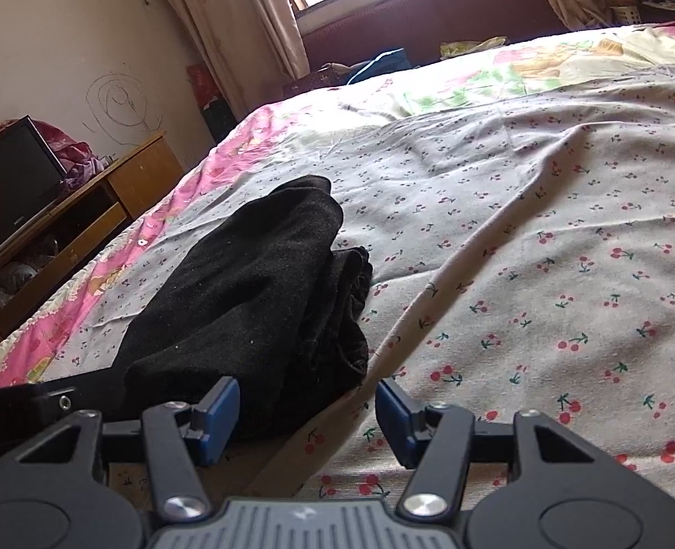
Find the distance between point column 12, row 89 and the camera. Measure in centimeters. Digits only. 127.0
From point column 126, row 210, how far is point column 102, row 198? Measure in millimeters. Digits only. 102
